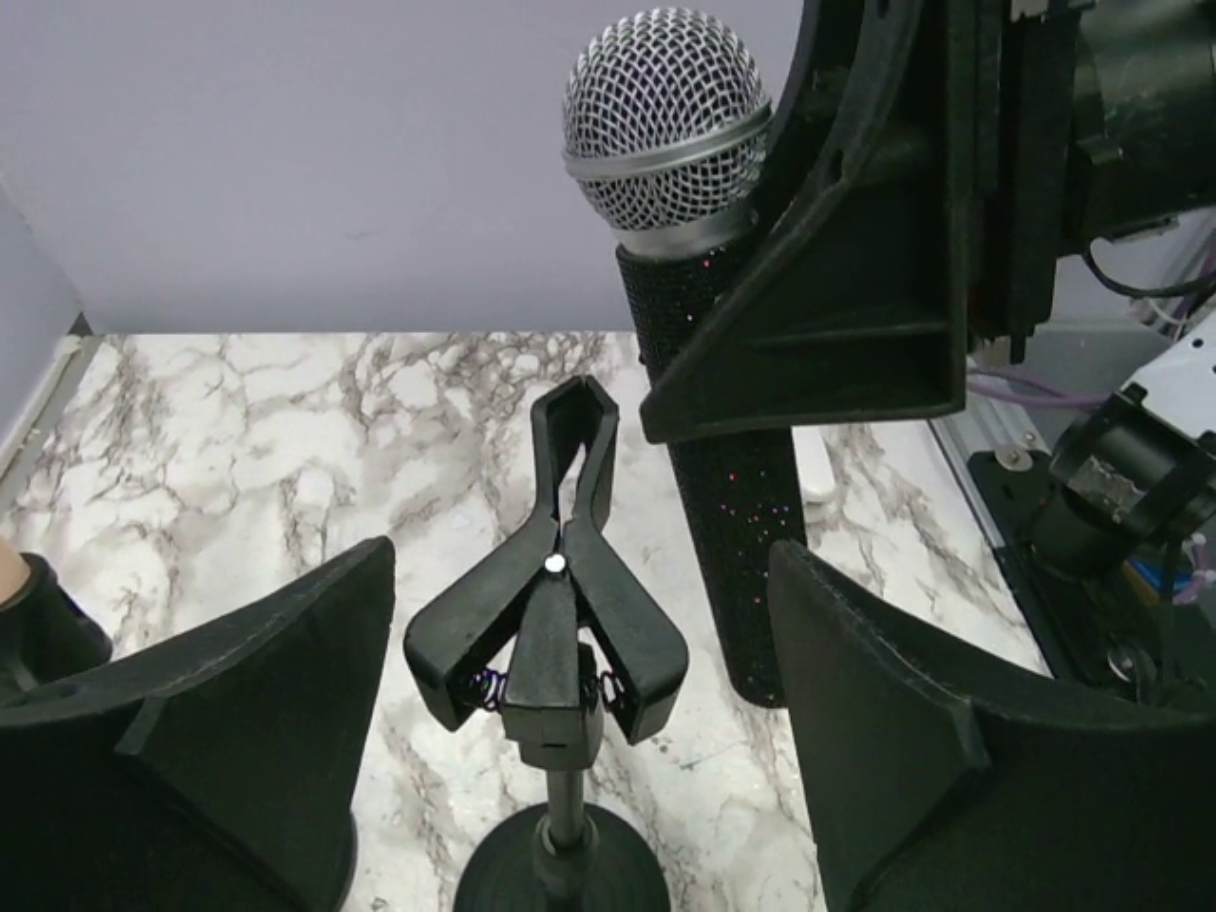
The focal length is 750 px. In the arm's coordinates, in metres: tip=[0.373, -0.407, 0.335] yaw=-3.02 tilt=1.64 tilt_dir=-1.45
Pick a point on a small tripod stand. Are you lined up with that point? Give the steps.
Small tripod stand: pixel (567, 855)
Going straight down, the gripper lands at: (580, 559)
Gap right in the image ≈ -0.006 m
Gap up in the image ≈ -0.007 m
Image right, in the arm's axes = (cos(yaw), sin(yaw)) = (cos(-3.02), sin(-3.02)) = (-0.993, -0.121)
Image up, in the arm's axes = (-sin(yaw), cos(yaw)) = (0.121, -0.993)
Move = gap right × image right + gap up × image up = -0.006 × (-0.993, -0.121) + (-0.007) × (0.121, -0.993) = (0.005, 0.008) m
Goal = tip + move = (0.373, -0.407) + (0.005, 0.008) = (0.378, -0.399) m
Distance to move = √(0.005² + 0.008²) = 0.009 m
Lined up (within 0.02 m)? 0.009 < 0.02, so yes
